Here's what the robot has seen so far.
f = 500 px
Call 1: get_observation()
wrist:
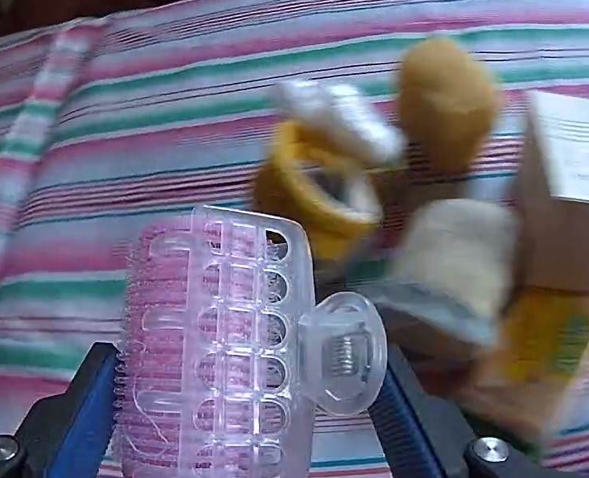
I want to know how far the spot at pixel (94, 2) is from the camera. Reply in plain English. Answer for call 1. In camera coordinates, the spot at pixel (94, 2) has a depth of 0.512 m.
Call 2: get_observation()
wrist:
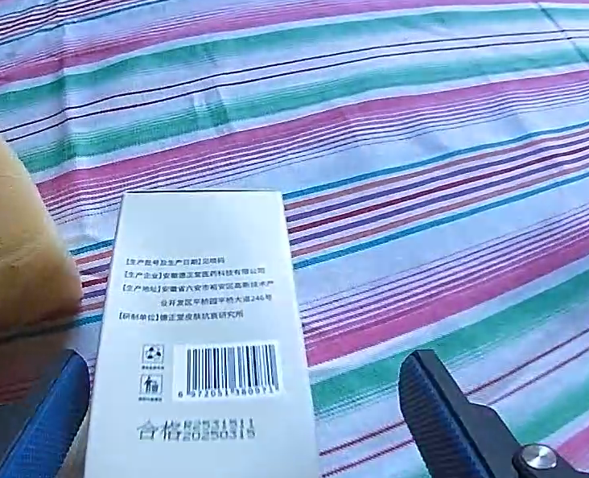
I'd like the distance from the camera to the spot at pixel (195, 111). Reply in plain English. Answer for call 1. As far as I can tell, the spot at pixel (195, 111) is 0.341 m from the camera.
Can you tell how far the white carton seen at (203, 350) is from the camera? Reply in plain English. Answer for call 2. From where the picture was taken, the white carton seen at (203, 350) is about 0.112 m away.
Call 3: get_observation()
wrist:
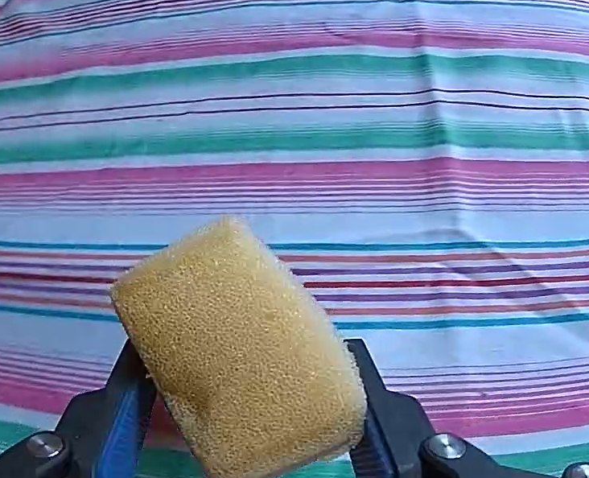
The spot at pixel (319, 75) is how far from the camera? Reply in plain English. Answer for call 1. The spot at pixel (319, 75) lies at roughly 0.341 m from the camera.
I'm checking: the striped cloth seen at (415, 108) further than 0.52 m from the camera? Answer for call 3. Nope
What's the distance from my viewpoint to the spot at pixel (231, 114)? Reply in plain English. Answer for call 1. The range from the camera to the spot at pixel (231, 114) is 0.334 m.
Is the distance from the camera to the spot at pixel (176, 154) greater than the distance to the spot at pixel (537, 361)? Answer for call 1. Yep
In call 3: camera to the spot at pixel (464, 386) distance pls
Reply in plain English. The spot at pixel (464, 386) has a depth from the camera of 0.156 m.
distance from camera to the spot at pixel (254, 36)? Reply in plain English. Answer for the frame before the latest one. The spot at pixel (254, 36) appears at a camera distance of 0.255 m.
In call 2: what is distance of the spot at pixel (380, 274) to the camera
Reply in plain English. The spot at pixel (380, 274) is at a depth of 0.198 m.
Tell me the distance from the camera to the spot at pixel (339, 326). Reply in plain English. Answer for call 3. The spot at pixel (339, 326) is at a depth of 0.170 m.
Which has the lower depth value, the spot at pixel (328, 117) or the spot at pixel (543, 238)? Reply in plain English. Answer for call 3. Of the spot at pixel (328, 117) and the spot at pixel (543, 238), nearest the camera position is the spot at pixel (543, 238).
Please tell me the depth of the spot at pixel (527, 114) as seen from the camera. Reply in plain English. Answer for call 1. The picture puts the spot at pixel (527, 114) at a depth of 0.232 m.
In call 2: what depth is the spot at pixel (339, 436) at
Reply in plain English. From where the picture was taken, the spot at pixel (339, 436) is about 0.166 m away.
